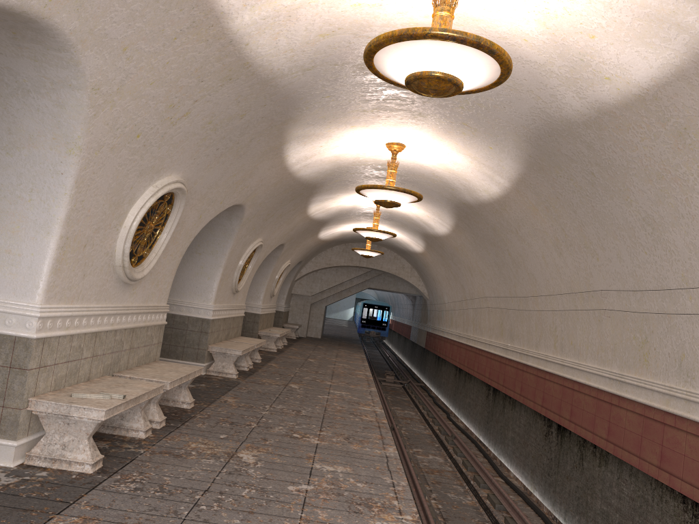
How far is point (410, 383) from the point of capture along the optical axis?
2163cm

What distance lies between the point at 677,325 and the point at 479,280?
804 centimetres

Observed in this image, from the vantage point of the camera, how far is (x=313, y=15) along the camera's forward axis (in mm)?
4836

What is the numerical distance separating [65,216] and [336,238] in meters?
16.2

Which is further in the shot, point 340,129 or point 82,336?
point 340,129

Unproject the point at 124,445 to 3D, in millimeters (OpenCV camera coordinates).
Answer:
(-2058, 1684, 5540)

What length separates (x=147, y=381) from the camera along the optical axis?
20.8 ft

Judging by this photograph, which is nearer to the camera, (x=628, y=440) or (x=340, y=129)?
(x=628, y=440)

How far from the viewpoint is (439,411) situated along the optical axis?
16857mm

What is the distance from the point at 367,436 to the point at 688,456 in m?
3.47

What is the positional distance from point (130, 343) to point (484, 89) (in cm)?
470

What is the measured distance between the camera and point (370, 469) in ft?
19.4

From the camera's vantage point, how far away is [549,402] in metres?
9.19

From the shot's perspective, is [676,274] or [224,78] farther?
[676,274]

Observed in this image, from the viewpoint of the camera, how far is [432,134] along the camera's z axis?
8.16 metres

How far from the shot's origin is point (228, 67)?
513 cm

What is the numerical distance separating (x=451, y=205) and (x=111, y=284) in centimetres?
720

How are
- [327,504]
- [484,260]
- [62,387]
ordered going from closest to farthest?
[327,504]
[62,387]
[484,260]

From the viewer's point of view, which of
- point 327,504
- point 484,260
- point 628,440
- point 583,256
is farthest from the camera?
point 484,260

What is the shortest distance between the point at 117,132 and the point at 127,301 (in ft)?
7.82

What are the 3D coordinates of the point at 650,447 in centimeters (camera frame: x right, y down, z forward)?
(305, 188, 615)

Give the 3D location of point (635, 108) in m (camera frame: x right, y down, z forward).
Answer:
(2.32, -1.25, 4.91)

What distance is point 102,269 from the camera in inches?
222
